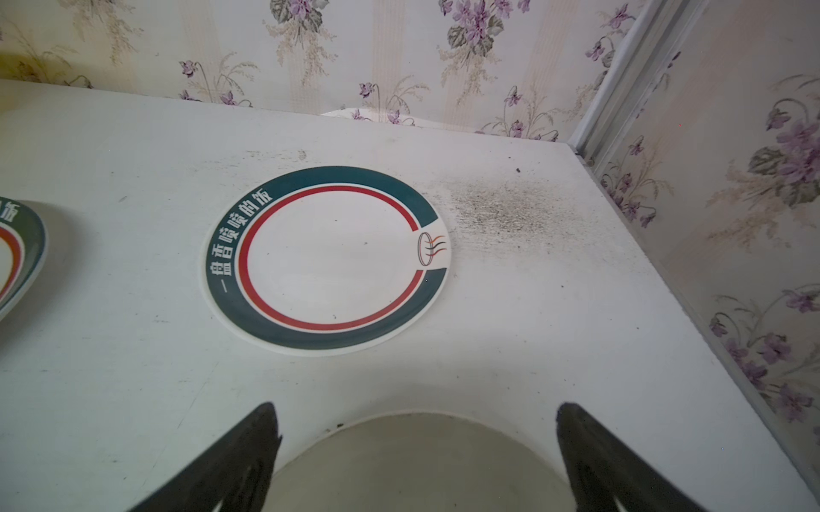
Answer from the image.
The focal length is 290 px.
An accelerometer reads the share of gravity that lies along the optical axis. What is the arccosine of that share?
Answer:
42°
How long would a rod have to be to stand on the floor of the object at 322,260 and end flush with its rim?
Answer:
1.5 centimetres
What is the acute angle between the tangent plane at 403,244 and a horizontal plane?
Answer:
8°
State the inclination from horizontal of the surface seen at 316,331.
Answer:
23°
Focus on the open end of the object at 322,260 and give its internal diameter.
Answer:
16.6 centimetres
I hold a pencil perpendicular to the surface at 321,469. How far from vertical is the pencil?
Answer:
0°
